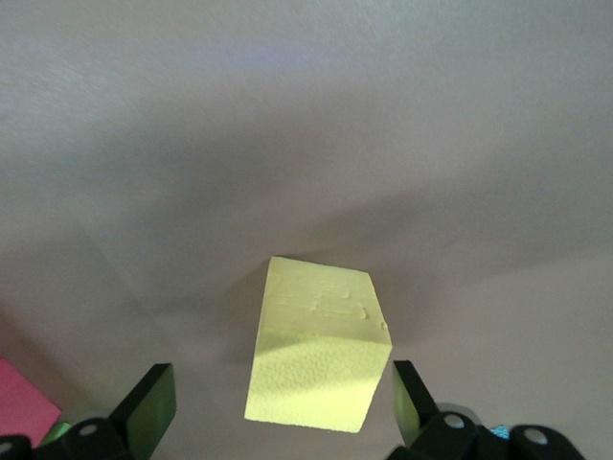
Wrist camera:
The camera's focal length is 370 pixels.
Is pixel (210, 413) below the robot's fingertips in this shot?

Yes.

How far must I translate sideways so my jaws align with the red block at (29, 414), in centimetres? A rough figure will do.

Best guess: 18 cm left.

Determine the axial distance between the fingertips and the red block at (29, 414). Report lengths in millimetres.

I'd say 84 mm.

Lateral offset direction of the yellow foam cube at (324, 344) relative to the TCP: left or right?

Right.

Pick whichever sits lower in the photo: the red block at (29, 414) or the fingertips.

In the photo, the red block at (29, 414) appears lower than the fingertips.

